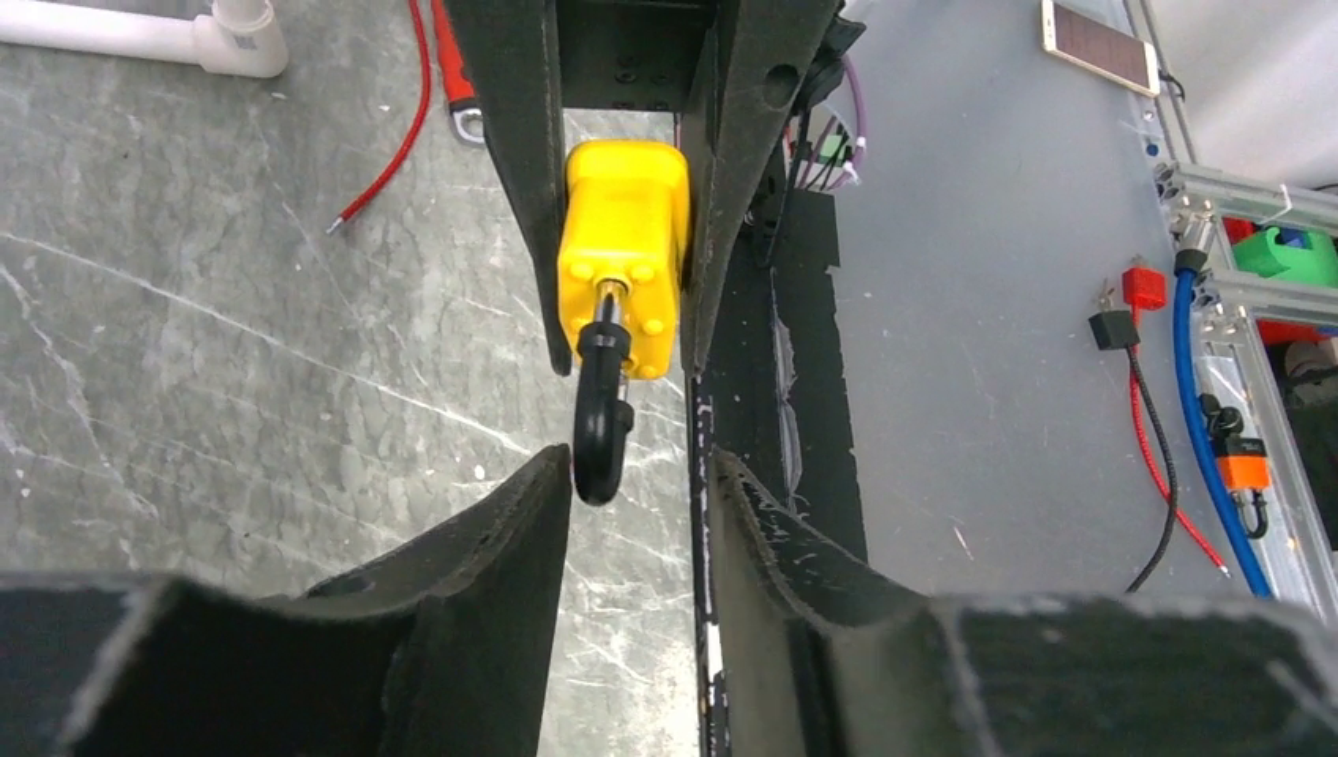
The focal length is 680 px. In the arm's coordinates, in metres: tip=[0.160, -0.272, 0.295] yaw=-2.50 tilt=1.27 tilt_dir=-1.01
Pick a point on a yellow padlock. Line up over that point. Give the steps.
Yellow padlock: at (625, 232)
Spot straight below the gripper: (535, 576)
Error right in the picture ≈ -0.009 m (as if seen from straight overhead; perspective puts the point's pixel right of the landing spot)
Error up in the picture ≈ 0.041 m
Picture right, in the arm's axes = (cos(yaw), sin(yaw)) = (cos(-2.50), sin(-2.50)) = (-0.801, -0.598)
Picture up, in the arm's axes = (-sin(yaw), cos(yaw)) = (0.598, -0.801)
Move = error right * picture right + error up * picture up = -0.009 * (-0.801, -0.598) + 0.041 * (0.598, -0.801) = (0.032, -0.027) m
Target = tip + move = (0.160, -0.272) + (0.032, -0.027) = (0.192, -0.299) m
Length of the move = sqrt(0.032^2 + (-0.027)^2) = 0.042 m
Lined up to begin with (within 0.02 m)? 0.042 >= 0.02, so no
